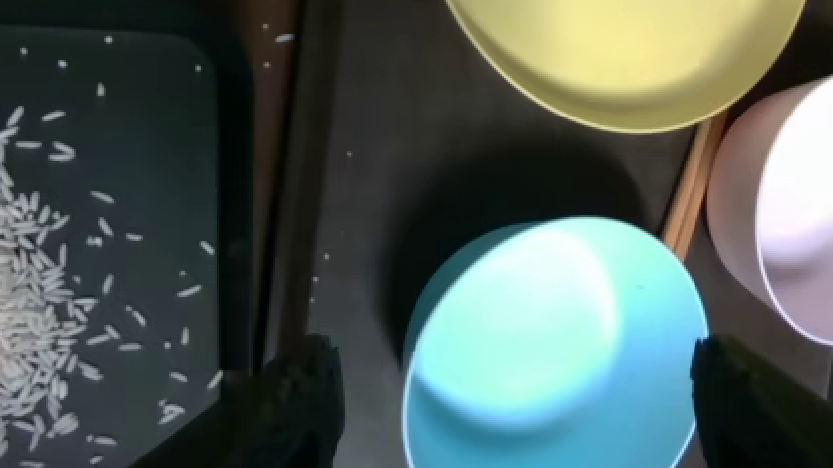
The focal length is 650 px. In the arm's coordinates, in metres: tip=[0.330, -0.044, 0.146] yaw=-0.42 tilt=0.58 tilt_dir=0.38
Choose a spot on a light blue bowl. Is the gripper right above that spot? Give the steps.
Light blue bowl: at (558, 319)
Going straight down, the gripper lands at: (337, 211)
Gap right in the picture: about 0.091 m
Gap up in the picture: about -0.051 m
Picture right, in the arm's axes = (cos(yaw), sin(yaw)) = (cos(-0.42), sin(-0.42)) = (0.913, -0.408)
Picture up, in the arm's axes = (-sin(yaw), cos(yaw)) = (0.408, 0.913)
Move = gap right * picture right + gap up * picture up = 0.091 * (0.913, -0.408) + (-0.051) * (0.408, 0.913) = (0.062, -0.084) m
Goal = tip + move = (0.330, -0.044) + (0.062, -0.084) = (0.392, -0.128) m
Distance to move = sqrt(0.062^2 + (-0.084)^2) = 0.104 m
Lined up (within 0.02 m)? 0.104 >= 0.02, so no
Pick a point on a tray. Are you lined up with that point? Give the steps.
Tray: at (156, 136)
Going straight down, the gripper lands at: (337, 211)
Gap right in the picture: about -0.057 m
Gap up in the picture: about 0.028 m
Picture right, in the arm's axes = (cos(yaw), sin(yaw)) = (cos(-0.42), sin(-0.42)) = (0.913, -0.408)
Picture up, in the arm's axes = (-sin(yaw), cos(yaw)) = (0.408, 0.913)
Move = gap right * picture right + gap up * picture up = -0.057 * (0.913, -0.408) + 0.028 * (0.408, 0.913) = (-0.041, 0.049) m
Goal = tip + move = (0.330, -0.044) + (-0.041, 0.049) = (0.289, 0.005) m
Distance to move = sqrt((-0.041)^2 + 0.049^2) = 0.064 m
Lined up (within 0.02 m)? 0.064 >= 0.02, so no
